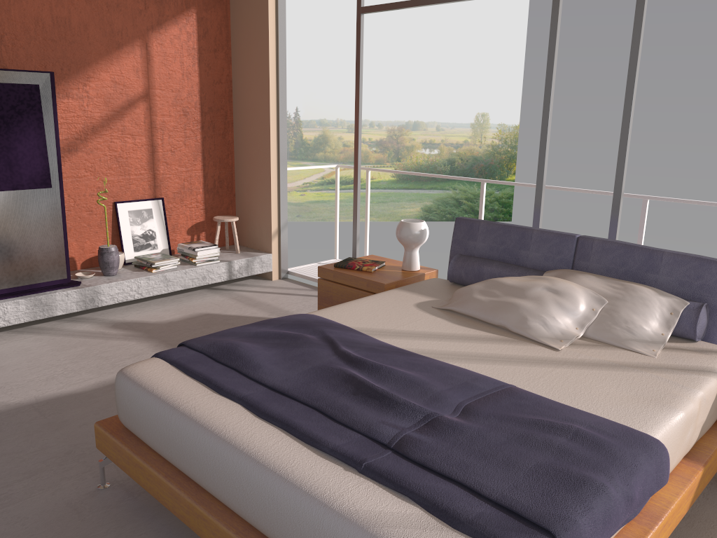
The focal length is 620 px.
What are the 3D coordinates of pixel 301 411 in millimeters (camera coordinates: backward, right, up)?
(-2188, -201, -502)

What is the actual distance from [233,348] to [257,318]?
233cm

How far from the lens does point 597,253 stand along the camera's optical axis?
11.3 feet

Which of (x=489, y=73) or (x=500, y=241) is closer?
(x=500, y=241)

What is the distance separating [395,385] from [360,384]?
0.14 m

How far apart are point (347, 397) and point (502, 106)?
22226mm

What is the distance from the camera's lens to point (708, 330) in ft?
10.1

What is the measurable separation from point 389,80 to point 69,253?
60.9 ft

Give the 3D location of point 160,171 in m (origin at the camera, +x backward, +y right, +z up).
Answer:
(-5.64, -1.80, 0.88)

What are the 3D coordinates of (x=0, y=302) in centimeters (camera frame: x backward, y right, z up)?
(-434, -250, -24)

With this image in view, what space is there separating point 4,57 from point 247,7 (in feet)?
6.91

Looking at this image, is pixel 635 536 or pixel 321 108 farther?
pixel 321 108

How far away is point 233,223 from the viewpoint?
234 inches

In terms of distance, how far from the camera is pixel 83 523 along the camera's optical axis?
8.10 ft

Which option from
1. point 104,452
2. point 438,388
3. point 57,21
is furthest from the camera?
point 57,21

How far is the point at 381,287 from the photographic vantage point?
12.9ft

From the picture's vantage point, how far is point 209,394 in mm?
2336

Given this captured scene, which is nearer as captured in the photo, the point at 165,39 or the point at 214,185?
the point at 165,39

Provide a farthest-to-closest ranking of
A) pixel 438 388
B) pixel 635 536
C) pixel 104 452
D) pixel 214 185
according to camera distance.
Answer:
pixel 214 185, pixel 104 452, pixel 438 388, pixel 635 536

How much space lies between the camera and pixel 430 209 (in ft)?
77.1

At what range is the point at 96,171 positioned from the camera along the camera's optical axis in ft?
17.1

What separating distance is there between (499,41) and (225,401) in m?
22.5

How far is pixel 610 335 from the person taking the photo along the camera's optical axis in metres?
2.94
